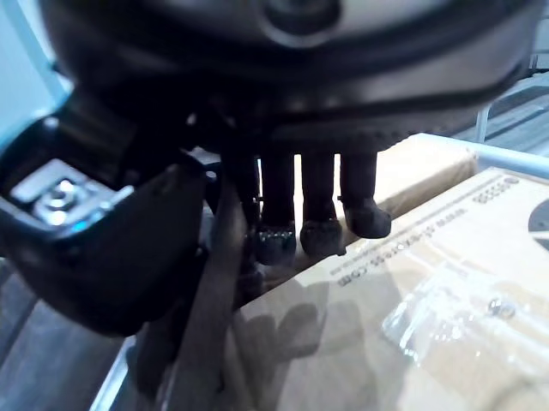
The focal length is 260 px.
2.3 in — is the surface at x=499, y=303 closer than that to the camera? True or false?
False.

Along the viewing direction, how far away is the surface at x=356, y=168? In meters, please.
0.103 m.

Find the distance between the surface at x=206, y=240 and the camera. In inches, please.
3.0 in.

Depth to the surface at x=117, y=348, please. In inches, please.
6.4 in.

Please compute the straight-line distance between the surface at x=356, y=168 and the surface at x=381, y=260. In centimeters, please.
10.2 cm.

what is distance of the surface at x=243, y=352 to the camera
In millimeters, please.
150 mm.

